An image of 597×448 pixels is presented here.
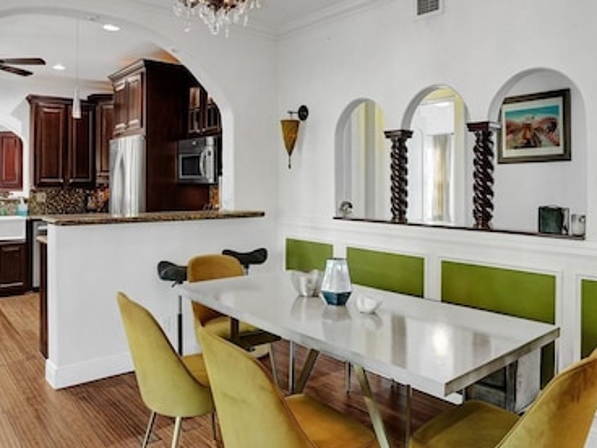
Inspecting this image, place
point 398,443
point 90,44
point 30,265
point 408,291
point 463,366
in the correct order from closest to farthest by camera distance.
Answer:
point 463,366 → point 398,443 → point 408,291 → point 90,44 → point 30,265

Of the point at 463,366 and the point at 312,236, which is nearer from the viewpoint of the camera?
the point at 463,366

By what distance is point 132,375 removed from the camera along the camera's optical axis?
3.74m

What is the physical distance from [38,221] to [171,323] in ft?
11.2

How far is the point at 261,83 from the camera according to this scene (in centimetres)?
453

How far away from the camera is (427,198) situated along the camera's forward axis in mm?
5639

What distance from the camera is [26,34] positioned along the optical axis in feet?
15.8

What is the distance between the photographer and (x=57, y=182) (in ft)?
22.2

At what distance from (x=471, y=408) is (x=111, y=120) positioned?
6.05 meters

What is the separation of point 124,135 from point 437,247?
401cm

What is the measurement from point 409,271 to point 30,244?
4940mm

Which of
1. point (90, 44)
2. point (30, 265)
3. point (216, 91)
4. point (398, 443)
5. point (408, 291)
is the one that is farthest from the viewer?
point (30, 265)

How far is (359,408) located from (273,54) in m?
3.07

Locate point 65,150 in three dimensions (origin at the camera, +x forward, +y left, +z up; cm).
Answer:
(684, 321, 103)

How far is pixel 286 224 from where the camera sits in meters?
4.60

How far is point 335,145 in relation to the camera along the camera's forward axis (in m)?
4.13

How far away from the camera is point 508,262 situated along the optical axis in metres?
3.07

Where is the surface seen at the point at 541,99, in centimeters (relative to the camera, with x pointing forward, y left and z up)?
(419, -199, 103)

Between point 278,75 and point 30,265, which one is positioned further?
point 30,265

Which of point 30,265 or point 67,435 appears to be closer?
point 67,435

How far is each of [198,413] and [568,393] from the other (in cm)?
142

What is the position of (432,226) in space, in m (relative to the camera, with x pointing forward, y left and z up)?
(3.42, -0.88, 0.00)

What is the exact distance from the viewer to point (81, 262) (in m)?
3.53
